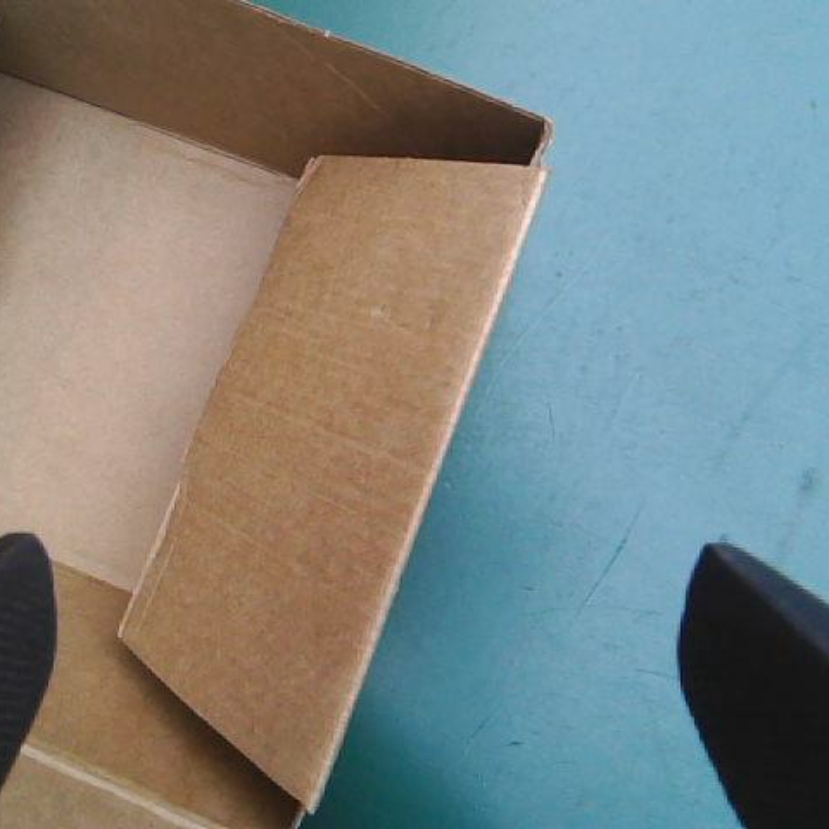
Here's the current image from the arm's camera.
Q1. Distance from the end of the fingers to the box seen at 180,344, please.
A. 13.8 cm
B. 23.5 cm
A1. B

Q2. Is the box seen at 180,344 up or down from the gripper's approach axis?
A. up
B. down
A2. B

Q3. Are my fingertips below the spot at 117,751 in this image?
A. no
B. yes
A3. A

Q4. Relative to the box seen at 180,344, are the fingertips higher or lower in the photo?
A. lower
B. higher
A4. A

